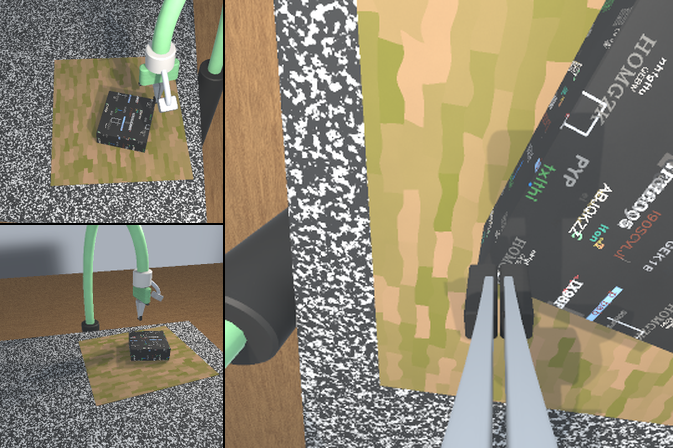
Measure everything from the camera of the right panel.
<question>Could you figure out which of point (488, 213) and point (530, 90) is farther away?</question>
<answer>point (488, 213)</answer>
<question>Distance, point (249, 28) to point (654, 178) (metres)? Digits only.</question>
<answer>1.112</answer>
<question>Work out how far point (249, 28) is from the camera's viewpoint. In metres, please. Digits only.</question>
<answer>0.915</answer>
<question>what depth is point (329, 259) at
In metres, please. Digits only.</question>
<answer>0.255</answer>
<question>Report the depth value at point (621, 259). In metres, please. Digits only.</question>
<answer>0.145</answer>
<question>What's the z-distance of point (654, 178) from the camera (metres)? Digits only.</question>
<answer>0.122</answer>
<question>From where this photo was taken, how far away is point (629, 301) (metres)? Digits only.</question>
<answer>0.158</answer>
